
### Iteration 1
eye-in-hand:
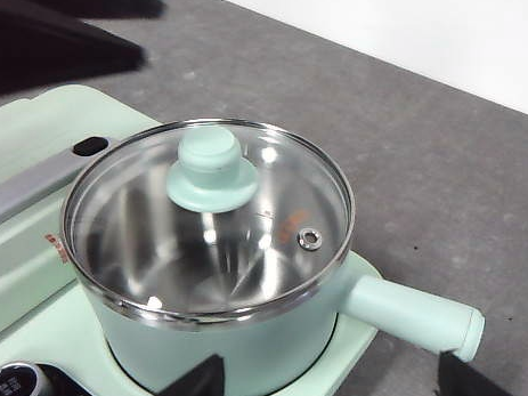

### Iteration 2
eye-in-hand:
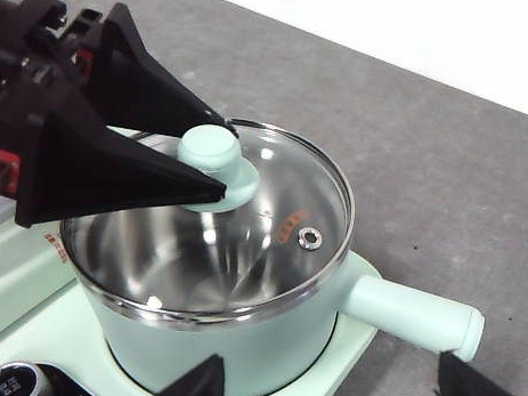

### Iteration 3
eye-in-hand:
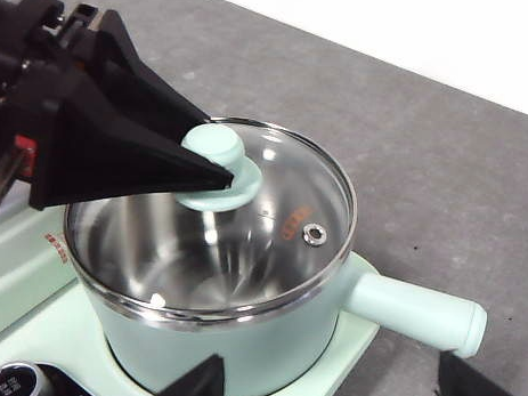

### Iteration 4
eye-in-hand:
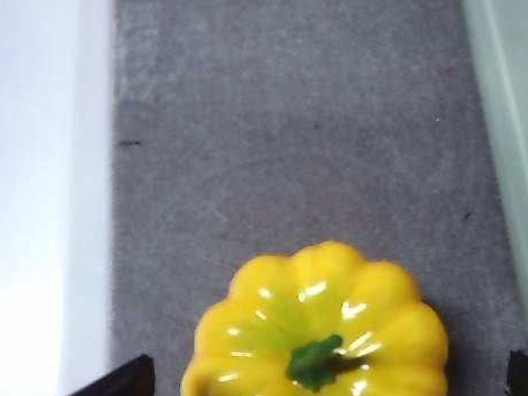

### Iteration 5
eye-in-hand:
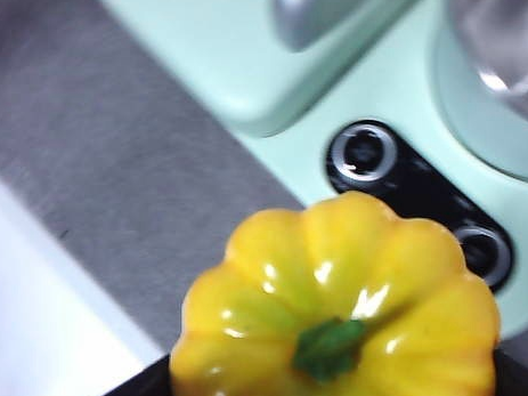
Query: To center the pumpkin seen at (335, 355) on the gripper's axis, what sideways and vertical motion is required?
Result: right: 0.0 cm, up: 1.2 cm
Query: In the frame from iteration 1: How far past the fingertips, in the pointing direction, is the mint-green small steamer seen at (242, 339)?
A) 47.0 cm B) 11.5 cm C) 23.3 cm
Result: B
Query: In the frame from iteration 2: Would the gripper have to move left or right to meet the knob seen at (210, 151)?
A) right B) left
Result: B
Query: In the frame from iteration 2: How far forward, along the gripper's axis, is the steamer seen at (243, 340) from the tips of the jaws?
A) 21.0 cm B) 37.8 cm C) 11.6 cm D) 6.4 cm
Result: C
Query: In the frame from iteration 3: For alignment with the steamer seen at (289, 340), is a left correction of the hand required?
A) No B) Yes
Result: B
